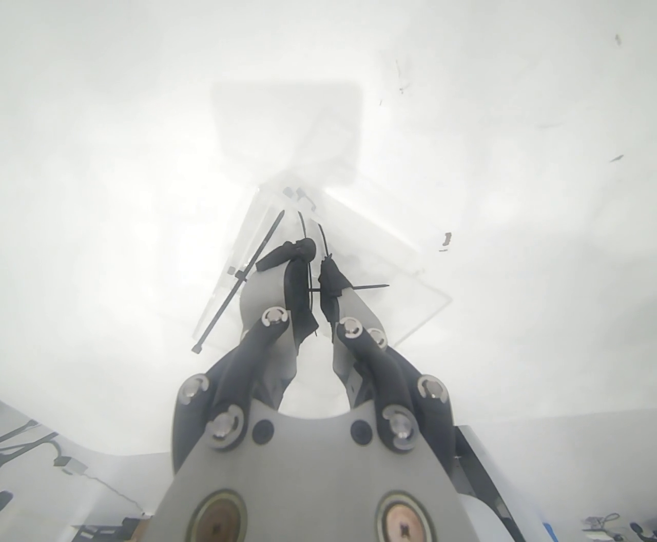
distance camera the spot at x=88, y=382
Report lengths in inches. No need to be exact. 9 in
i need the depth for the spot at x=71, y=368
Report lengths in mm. 220 mm
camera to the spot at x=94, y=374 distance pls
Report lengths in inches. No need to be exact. 9 in
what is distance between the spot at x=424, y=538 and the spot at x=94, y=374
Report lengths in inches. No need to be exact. 12 in
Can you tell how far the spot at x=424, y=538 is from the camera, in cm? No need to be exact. 4 cm
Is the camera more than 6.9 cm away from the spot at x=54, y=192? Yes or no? yes
